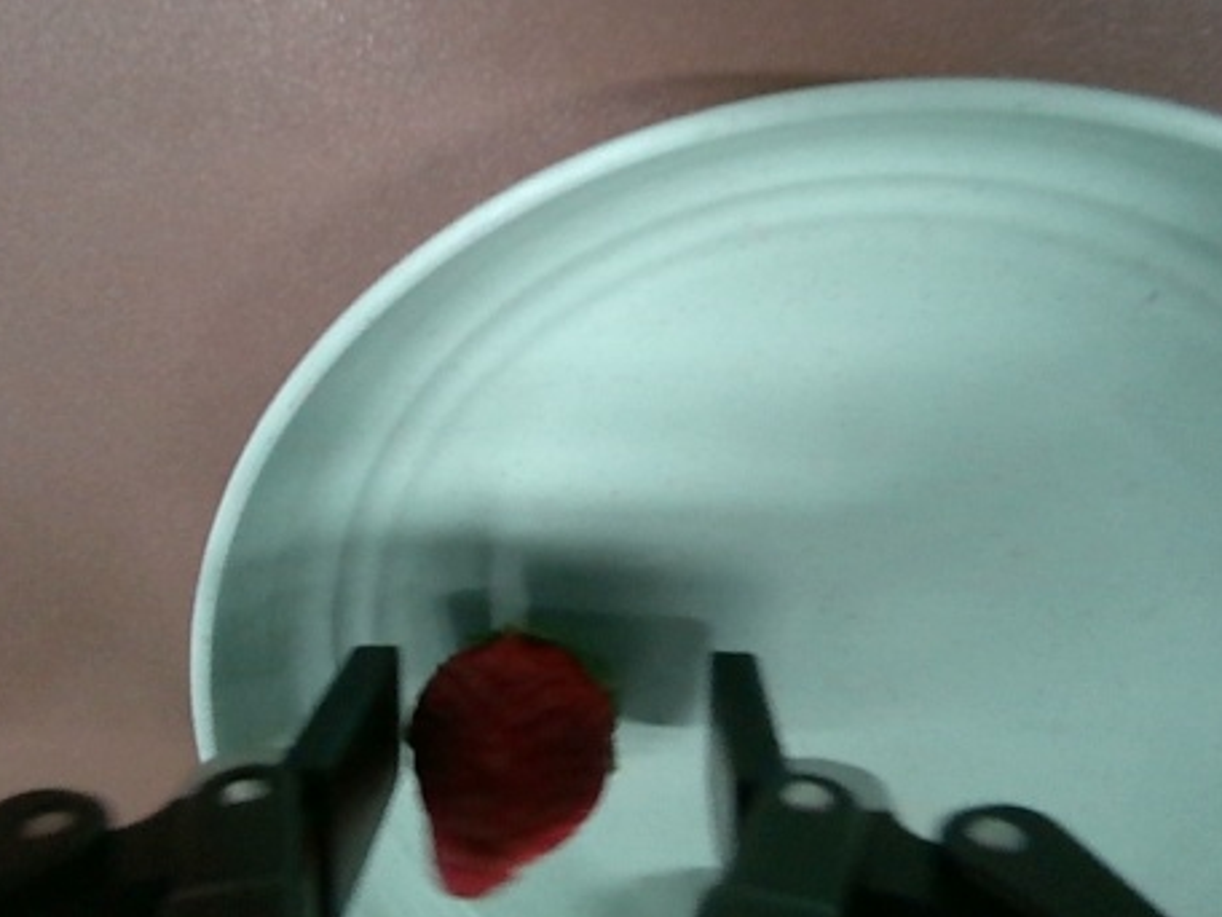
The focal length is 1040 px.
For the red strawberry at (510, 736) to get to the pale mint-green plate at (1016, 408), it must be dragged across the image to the right.
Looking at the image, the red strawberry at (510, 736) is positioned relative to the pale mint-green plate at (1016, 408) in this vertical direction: down.
